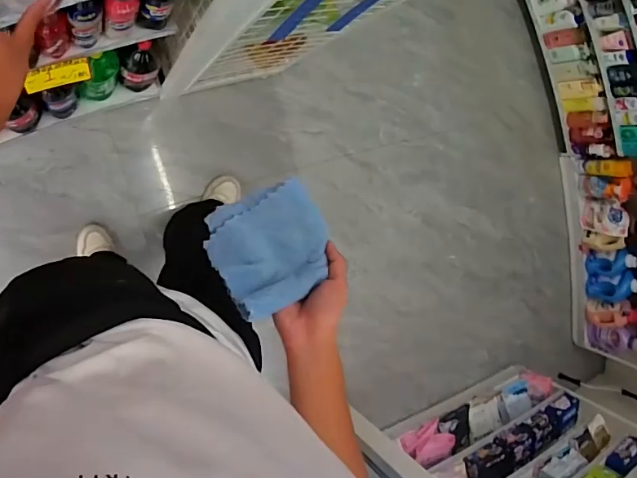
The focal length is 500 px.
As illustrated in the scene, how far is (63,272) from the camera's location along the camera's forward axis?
45.5 cm

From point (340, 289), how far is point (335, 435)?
163mm

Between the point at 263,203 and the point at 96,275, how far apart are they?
217mm

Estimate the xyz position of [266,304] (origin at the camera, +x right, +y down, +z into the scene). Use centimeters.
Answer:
(-5.8, 7.3, 55.3)

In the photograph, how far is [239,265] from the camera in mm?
574

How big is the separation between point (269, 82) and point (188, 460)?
1.394 m

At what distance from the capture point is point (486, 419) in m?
1.895

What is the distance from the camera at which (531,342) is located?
2.202 meters

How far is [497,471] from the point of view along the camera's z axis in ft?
5.259

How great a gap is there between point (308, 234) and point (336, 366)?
15.7cm

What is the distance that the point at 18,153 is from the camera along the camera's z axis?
3.964 ft

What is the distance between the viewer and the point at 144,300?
465 millimetres

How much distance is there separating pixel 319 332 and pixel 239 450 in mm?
254

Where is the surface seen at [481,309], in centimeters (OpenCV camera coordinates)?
(68.7, 25.6, 199.0)

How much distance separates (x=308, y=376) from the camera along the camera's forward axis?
0.535m

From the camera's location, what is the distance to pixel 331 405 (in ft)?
1.724

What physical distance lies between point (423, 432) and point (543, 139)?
1.359 meters

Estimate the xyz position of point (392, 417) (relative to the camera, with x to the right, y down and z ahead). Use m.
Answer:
(0.305, 0.642, 1.798)
